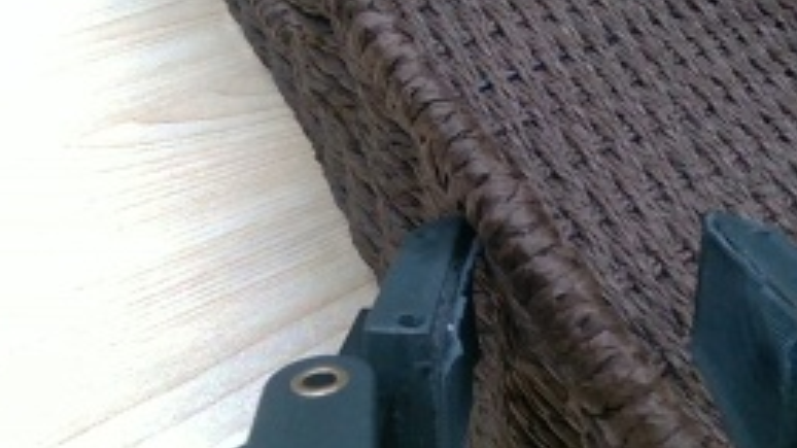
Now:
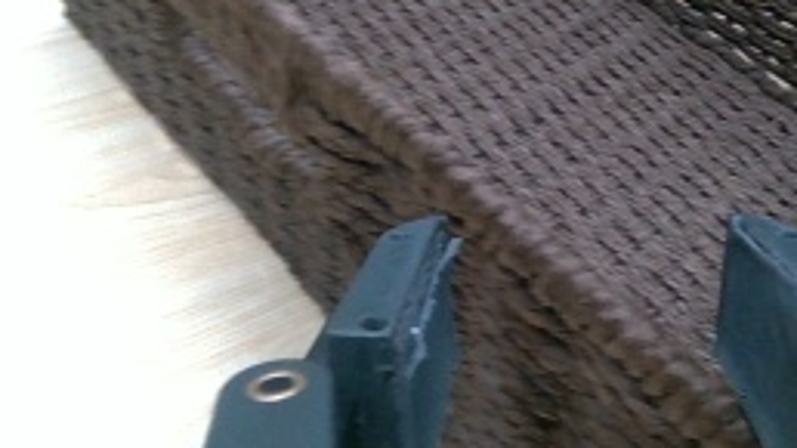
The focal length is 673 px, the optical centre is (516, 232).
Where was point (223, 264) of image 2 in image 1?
[282, 183]
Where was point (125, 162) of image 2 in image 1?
[186, 77]
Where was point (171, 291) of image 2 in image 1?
[229, 210]
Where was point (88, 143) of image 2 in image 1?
[149, 57]
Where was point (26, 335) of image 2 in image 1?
[87, 248]
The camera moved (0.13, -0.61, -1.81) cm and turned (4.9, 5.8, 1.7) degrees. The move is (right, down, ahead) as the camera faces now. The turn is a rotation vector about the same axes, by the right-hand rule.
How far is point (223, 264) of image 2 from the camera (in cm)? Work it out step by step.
Match in image 1: (282, 183)
Lens distortion: small
Without the rotation = (282, 183) rotated by (-4.9, -5.8, -1.7) degrees = (203, 248)
Parallax in x = 203 - 223 = -20 px
Pixels from centre = 203 - 516 = -313 px
Depth = (focal length * move right - pixels from centre * move ahead) / parallax = (673 * 0.13 - (-313) * (-1.81)) / (-20) = (87.49 - 566.53) / (-20) = -479.04 / (-20) = 24.0 cm
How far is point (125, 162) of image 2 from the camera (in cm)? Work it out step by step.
Match in image 1: (186, 77)
Lens distortion: small
Without the rotation = (186, 77) rotated by (-4.9, -5.8, -1.7) degrees = (99, 141)
Parallax in x = 99 - 125 = -26 px
Pixels from centre = 99 - 516 = -417 px
Depth = (focal length * move right - pixels from centre * move ahead) / parallax = (673 * 0.13 - (-417) * (-1.81)) / (-26) = (87.49 - 754.77) / (-26) = -667.28 / (-26) = 25.7 cm
